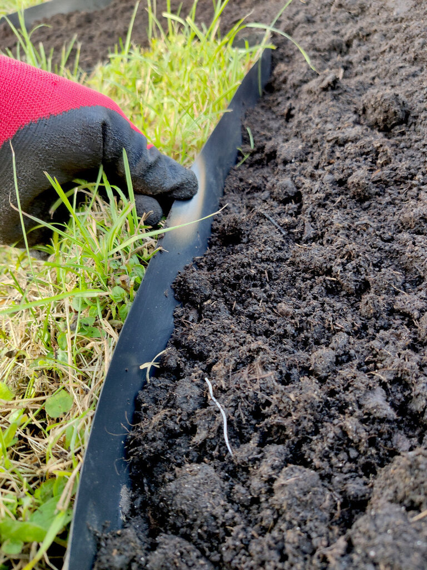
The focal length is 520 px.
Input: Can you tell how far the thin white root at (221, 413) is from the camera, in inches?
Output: 13.7 inches
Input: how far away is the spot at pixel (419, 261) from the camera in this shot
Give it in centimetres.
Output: 39.5 centimetres
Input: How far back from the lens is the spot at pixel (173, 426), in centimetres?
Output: 35.6 centimetres
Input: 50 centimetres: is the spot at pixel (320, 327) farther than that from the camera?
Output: no
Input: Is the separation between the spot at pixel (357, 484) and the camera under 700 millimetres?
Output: yes
